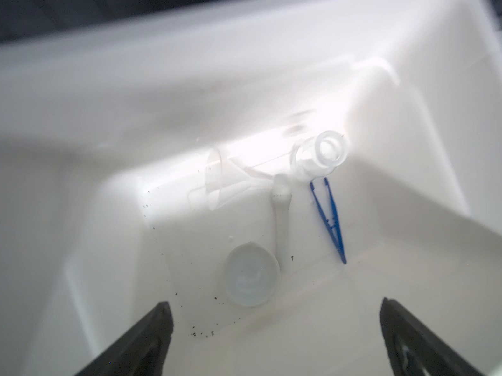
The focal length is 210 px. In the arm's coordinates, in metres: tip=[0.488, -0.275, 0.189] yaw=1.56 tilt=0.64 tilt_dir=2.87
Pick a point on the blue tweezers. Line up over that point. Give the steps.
Blue tweezers: at (338, 240)
Spot straight below the gripper: (248, 257)
Error right in the image ≈ 0.118 m
Error up in the image ≈ 0.016 m
Image right, in the arm's axes = (cos(yaw), sin(yaw)) = (cos(1.56), sin(1.56)) = (0.011, 1.000)
Image up, in the arm's axes = (-sin(yaw), cos(yaw)) = (-1.000, 0.011)
Move = error right × image right + error up × image up = 0.118 × (0.011, 1.000) + 0.016 × (-1.000, 0.011) = (-0.015, 0.118) m
Target = tip + move = (0.488, -0.275) + (-0.015, 0.118) = (0.473, -0.157) m
Distance to move = √((-0.015)² + 0.118²) = 0.119 m
Lined up to begin with (within 0.02 m)? 0.119 ≥ 0.02, so no
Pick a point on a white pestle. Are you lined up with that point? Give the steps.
White pestle: at (281, 215)
Spot straight below the gripper: (248, 257)
Error right in the image ≈ 0.040 m
Error up in the image ≈ 0.047 m
Image right, in the arm's axes = (cos(yaw), sin(yaw)) = (cos(1.56), sin(1.56)) = (0.011, 1.000)
Image up, in the arm's axes = (-sin(yaw), cos(yaw)) = (-1.000, 0.011)
Move = error right × image right + error up × image up = 0.040 × (0.011, 1.000) + 0.047 × (-1.000, 0.011) = (-0.047, 0.041) m
Target = tip + move = (0.488, -0.275) + (-0.047, 0.041) = (0.441, -0.234) m
Distance to move = √((-0.047)² + 0.041²) = 0.062 m
Lined up (within 0.02 m)? 0.062 ≥ 0.02, so no
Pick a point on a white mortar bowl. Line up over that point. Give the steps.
White mortar bowl: at (250, 277)
Spot straight below the gripper: (248, 257)
Error right in the image ≈ 0.002 m
Error up in the image ≈ -0.023 m
Image right, in the arm's axes = (cos(yaw), sin(yaw)) = (cos(1.56), sin(1.56)) = (0.011, 1.000)
Image up, in the arm's axes = (-sin(yaw), cos(yaw)) = (-1.000, 0.011)
Move = error right × image right + error up × image up = 0.002 × (0.011, 1.000) + (-0.023) × (-1.000, 0.011) = (0.023, 0.002) m
Target = tip + move = (0.488, -0.275) + (0.023, 0.002) = (0.511, -0.273) m
Distance to move = √(0.023² + 0.002²) = 0.023 m
Lined up to begin with (within 0.02 m)? 0.023 ≥ 0.02, so no
